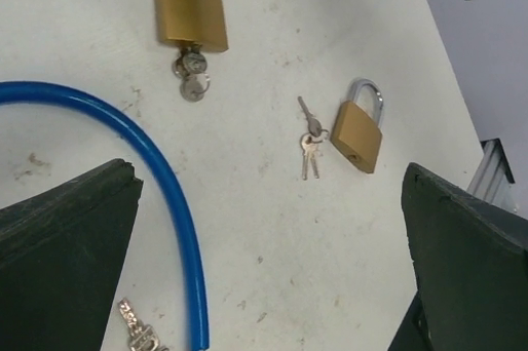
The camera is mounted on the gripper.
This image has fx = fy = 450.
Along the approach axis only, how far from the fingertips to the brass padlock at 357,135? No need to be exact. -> Approx. 20 cm
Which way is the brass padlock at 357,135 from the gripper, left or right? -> Right
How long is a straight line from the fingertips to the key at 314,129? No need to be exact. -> Approx. 29 cm
